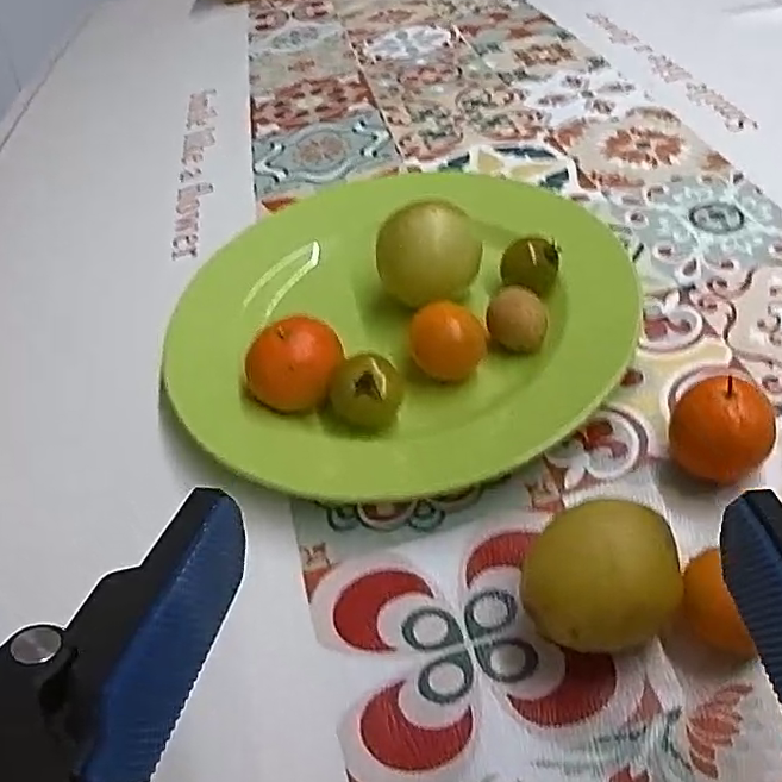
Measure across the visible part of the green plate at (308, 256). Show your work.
Actual size ≈ 21.6 cm
Edge pixels: (163, 380), (639, 294)
Apparent size = √((639 − 163)² + (380 − 294)²) = 484 px
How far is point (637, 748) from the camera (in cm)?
19.1
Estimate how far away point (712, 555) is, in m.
0.213
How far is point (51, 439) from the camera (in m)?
0.307
